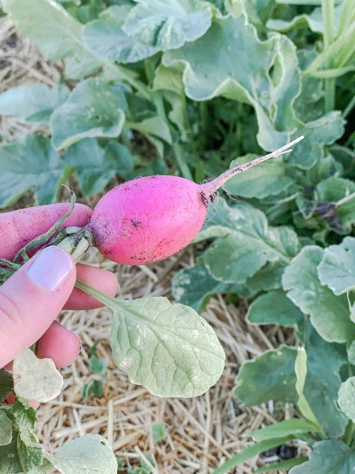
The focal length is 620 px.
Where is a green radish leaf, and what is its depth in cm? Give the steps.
Location: (162, 345)
Opposite edges: (77, 286), (216, 381)
Size in the image = sqrt((216 - 77)^2 + (381 - 286)^2) = 168 px
Real size: about 6.0 cm
Distance from the camera = focal length * real size / size in the image = 620 * 6.0 / 168 = 22.1 cm
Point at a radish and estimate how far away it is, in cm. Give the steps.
Location: (156, 214)
Opposite edges: (93, 243), (302, 137)
Size in the image = sqrt((302 - 93)^2 + (243 - 137)^2) = 234 px
Real size: about 8.5 cm
Distance from the camera = focal length * real size / size in the image = 620 * 8.5 / 234 = 22.5 cm
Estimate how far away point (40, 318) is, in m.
0.209
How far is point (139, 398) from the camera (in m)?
0.312
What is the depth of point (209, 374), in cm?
21.9
